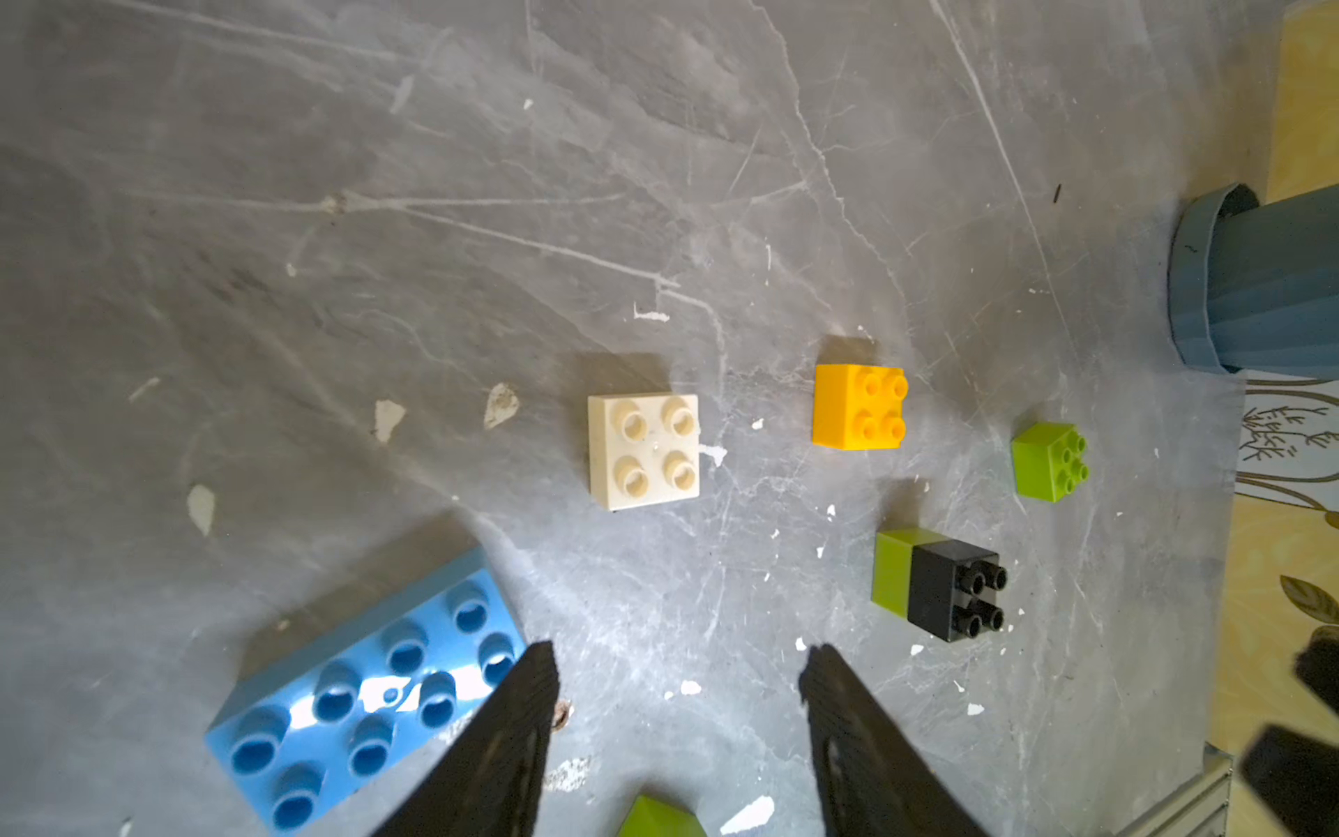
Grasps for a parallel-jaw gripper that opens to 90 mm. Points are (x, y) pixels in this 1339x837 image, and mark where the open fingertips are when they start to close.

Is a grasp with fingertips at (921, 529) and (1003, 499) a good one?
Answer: No

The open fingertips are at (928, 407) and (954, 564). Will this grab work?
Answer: No

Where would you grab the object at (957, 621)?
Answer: [[914, 649], [925, 495]]

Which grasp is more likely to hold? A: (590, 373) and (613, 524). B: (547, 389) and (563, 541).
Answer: A

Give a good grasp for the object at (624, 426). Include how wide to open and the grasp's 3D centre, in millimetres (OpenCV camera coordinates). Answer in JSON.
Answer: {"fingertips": [[556, 453], [705, 439]], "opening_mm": 54, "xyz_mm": [-12, 12, 156]}

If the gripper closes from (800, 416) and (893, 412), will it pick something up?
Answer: Yes

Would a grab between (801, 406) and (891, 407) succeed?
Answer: Yes

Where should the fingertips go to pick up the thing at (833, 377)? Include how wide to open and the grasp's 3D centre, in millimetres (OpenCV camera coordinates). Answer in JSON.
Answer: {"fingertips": [[846, 329], [850, 483]], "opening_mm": 61, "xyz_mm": [75, 0, 199]}

